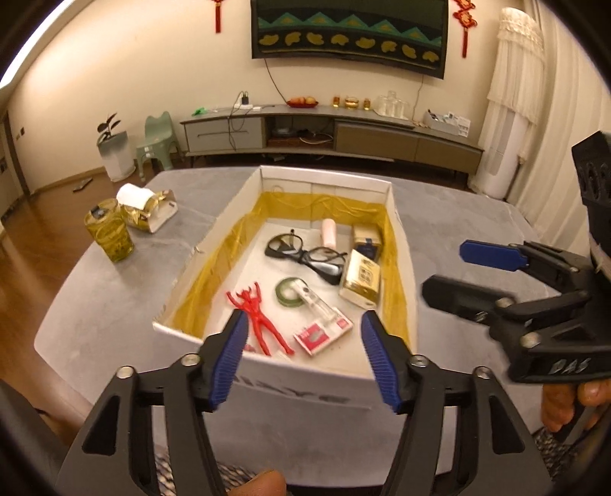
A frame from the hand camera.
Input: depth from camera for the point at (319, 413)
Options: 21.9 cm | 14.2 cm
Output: 21.9 cm
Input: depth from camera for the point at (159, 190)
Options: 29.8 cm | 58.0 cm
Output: 58.0 cm
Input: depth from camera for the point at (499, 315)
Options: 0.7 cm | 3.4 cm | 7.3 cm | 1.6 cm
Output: 7.3 cm
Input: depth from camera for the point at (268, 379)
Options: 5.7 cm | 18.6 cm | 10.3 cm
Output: 18.6 cm
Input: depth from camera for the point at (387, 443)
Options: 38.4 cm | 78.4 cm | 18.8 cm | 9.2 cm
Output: 18.8 cm
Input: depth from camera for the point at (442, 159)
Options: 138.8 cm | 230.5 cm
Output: 138.8 cm
